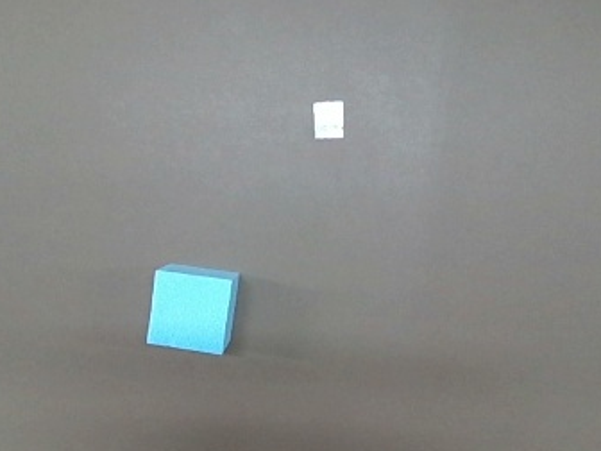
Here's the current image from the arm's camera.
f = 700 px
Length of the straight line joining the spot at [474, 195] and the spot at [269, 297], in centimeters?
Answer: ~19 cm
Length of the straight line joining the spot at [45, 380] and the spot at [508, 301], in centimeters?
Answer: ~41 cm
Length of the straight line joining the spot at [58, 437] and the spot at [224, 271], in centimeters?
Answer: ~21 cm
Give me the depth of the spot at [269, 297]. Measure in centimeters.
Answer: ~59 cm
